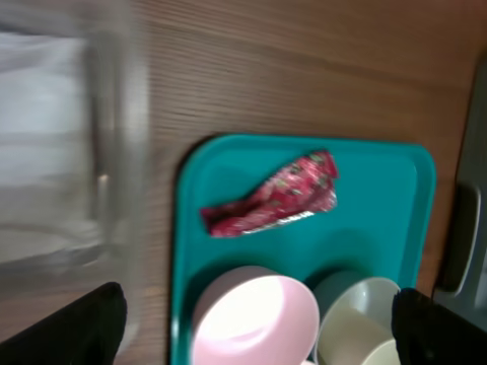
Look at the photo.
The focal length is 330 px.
Input: fingertips to the pink bowl seen at (256, 312), forward component along the tool axis only? I need it in millimetres. Answer in a sentence.
Output: The approach-axis offset between the TCP and the pink bowl seen at (256, 312) is 165 millimetres.
Input: How far across, left or right, is the pink bowl seen at (256, 312) from the jaws? I need it in millimetres. Answer in a sentence.
Output: I need to move sideways to line up with the pink bowl seen at (256, 312), and the move is 4 millimetres to the left.
Input: How much higher or lower than the tool line is the pink bowl seen at (256, 312), as seen by the wrist camera? I need it in millimetres. Answer in a sentence.
Output: From the hand camera's perspective, the pink bowl seen at (256, 312) is offset from the gripper centerline by 186 millimetres down.
